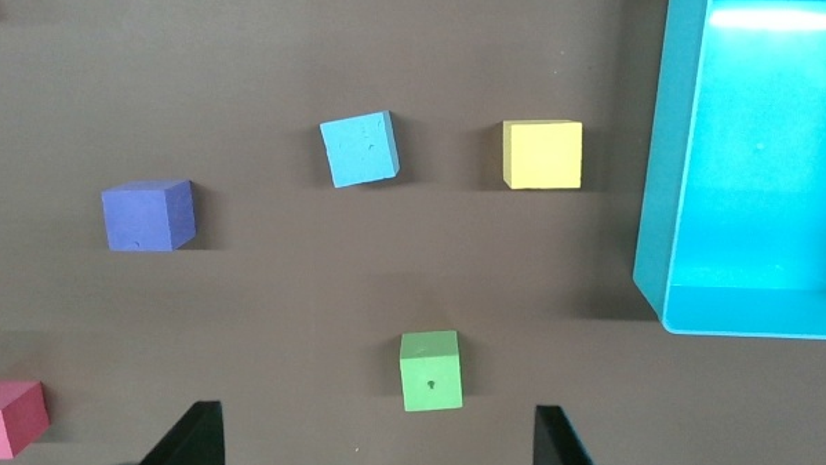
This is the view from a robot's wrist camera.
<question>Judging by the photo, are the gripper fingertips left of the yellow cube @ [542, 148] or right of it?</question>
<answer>left</answer>
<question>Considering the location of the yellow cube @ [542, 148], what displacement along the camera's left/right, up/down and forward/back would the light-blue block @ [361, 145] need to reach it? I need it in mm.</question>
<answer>right: 163 mm, down: 3 mm, back: 5 mm</answer>
